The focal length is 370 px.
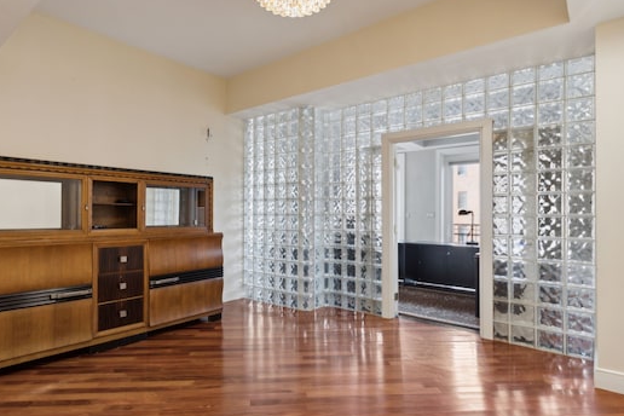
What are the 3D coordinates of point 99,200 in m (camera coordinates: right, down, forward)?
(-1.91, -0.07, 3.17)

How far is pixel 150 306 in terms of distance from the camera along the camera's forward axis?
335 cm

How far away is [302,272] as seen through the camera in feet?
14.7

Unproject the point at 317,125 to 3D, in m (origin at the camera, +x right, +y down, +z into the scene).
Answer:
(0.05, -1.02, 4.55)

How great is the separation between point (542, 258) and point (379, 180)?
171cm

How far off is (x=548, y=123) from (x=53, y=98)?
4.36m

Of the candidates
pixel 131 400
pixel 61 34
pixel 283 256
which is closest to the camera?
pixel 131 400

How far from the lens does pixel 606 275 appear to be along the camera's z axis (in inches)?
107

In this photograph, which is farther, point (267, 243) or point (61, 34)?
point (267, 243)

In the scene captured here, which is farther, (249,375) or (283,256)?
(283,256)

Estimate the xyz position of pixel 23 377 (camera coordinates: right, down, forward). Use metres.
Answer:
(-2.07, 1.22, 2.48)

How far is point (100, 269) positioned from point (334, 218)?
8.64 feet

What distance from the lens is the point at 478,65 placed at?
3331mm

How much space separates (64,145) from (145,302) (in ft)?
5.42

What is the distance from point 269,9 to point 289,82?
6.67ft

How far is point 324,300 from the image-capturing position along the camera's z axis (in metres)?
4.65

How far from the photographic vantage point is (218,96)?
4742mm

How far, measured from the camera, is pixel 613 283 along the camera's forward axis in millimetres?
2680

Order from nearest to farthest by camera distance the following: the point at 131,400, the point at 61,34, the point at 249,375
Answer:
the point at 131,400, the point at 249,375, the point at 61,34

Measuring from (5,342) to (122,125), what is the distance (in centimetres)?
224

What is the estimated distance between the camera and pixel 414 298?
211 inches

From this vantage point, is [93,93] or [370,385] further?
[93,93]

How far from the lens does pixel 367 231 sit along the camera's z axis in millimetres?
4346
